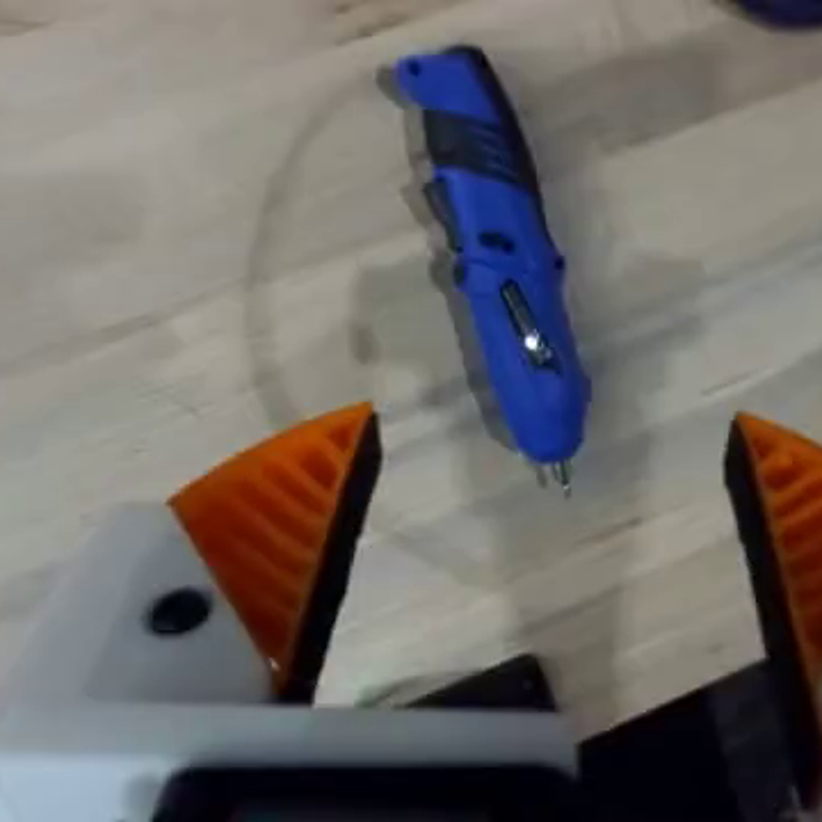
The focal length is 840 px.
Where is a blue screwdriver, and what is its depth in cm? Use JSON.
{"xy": [485, 202], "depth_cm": 38.8}
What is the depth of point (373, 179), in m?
0.412
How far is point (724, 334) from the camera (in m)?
0.467
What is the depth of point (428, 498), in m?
0.449
